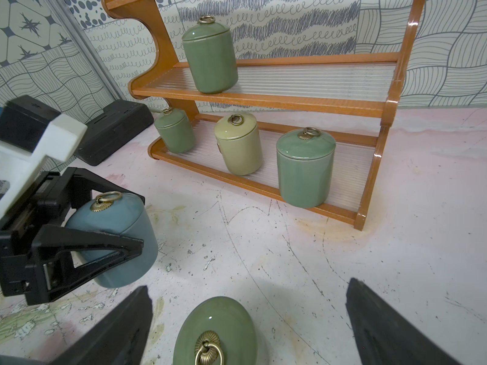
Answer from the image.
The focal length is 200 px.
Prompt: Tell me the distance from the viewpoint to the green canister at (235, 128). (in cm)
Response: Its depth is about 34.7 centimeters.

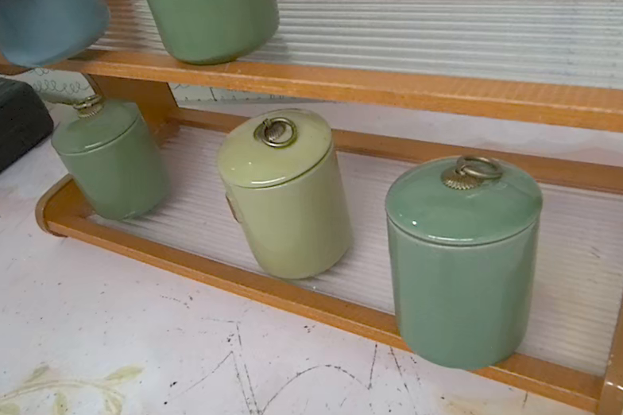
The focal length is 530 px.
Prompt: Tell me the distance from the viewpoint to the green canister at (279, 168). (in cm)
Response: Its depth is about 33.1 centimeters.

